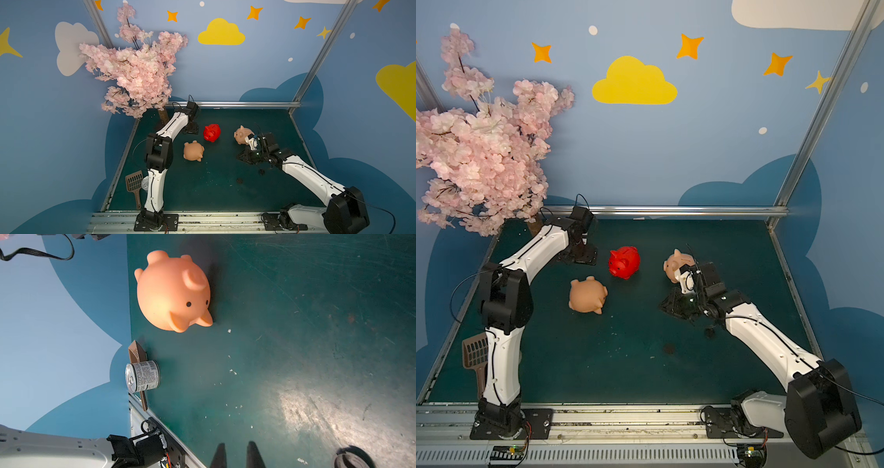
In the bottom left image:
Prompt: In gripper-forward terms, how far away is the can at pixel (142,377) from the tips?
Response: Roughly 32.7 cm.

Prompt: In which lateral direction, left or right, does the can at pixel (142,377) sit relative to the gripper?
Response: From what I can see, left.

